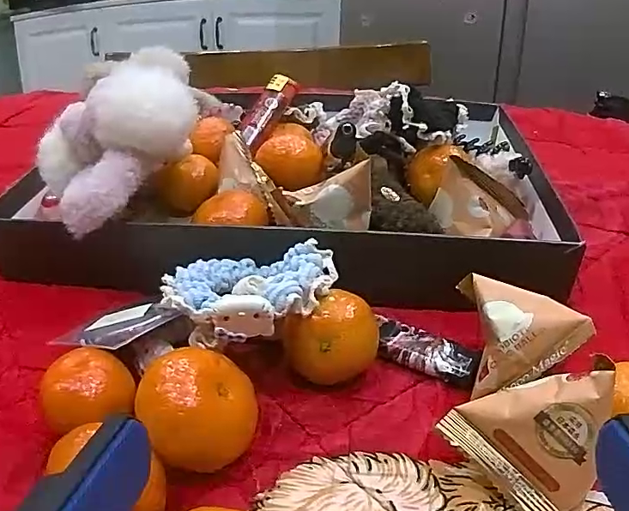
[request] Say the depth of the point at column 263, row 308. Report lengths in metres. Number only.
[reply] 0.179
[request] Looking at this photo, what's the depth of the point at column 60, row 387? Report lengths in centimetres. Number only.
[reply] 17.2
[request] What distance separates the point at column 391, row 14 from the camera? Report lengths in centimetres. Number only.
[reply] 113.4
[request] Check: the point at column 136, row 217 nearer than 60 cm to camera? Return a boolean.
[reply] true
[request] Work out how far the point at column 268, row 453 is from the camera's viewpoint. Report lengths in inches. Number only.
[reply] 7.0
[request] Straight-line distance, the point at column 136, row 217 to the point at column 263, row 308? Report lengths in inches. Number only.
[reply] 6.0
